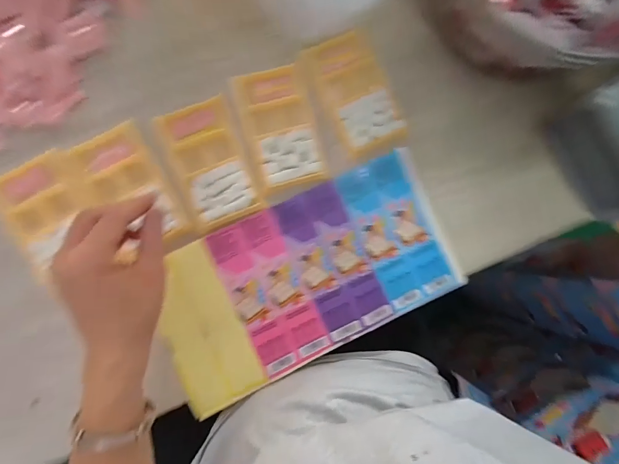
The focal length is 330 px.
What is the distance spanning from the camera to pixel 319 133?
377 mm

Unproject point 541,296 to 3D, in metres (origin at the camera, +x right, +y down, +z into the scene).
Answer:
(0.488, 0.136, 0.703)

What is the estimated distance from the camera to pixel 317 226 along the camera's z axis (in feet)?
1.238

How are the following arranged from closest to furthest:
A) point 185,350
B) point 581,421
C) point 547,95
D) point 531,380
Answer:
point 185,350, point 547,95, point 581,421, point 531,380

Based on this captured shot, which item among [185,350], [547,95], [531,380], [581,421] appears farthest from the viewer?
[531,380]

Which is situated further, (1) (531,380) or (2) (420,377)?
(1) (531,380)

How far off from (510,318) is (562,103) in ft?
2.249

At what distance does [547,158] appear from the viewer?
0.409m

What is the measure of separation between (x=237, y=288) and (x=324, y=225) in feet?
0.393

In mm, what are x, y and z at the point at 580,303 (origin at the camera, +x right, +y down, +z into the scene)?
(500, 131, 617)

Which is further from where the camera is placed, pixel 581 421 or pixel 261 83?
pixel 581 421

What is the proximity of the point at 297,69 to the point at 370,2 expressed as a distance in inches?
4.26

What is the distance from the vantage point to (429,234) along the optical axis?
387 millimetres

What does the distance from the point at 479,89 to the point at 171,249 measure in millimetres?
408

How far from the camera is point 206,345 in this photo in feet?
1.196

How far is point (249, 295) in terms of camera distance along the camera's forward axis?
37.2 cm

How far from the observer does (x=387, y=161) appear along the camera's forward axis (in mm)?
386

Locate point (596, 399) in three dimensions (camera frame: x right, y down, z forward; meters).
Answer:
(0.460, 0.268, 0.535)

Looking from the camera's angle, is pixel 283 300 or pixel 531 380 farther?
pixel 531 380

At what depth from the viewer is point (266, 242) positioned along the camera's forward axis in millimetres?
375

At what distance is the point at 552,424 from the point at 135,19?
32.68 inches

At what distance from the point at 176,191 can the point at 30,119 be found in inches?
6.52

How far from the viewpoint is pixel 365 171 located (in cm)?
38.6
